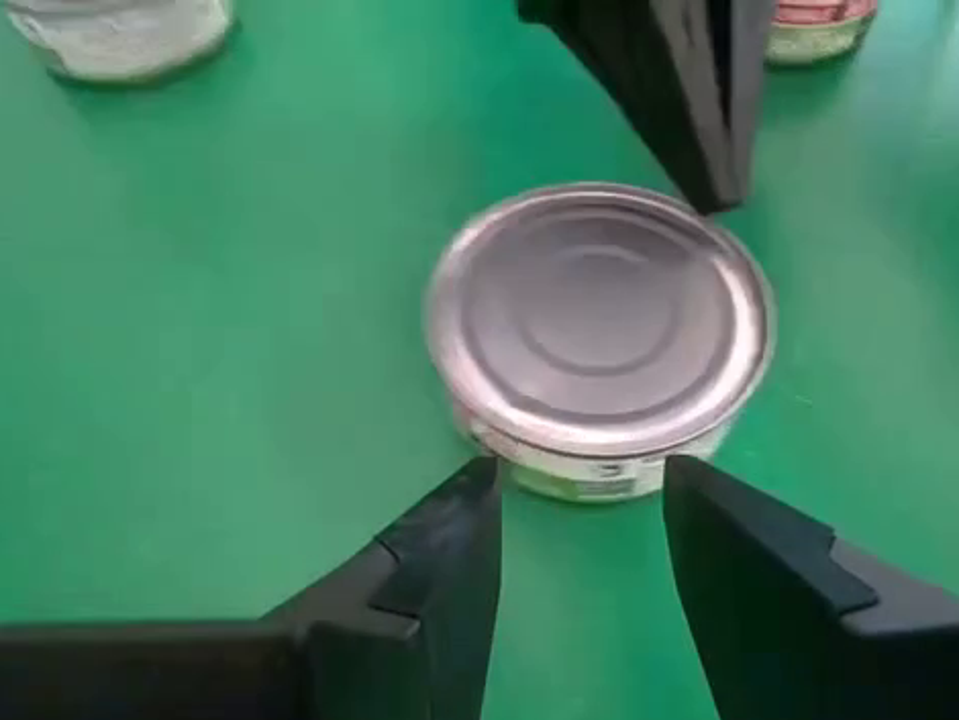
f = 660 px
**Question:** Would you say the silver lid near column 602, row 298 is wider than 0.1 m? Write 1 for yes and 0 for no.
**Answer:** 0

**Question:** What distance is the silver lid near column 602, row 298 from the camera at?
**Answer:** roughly 0.165 m

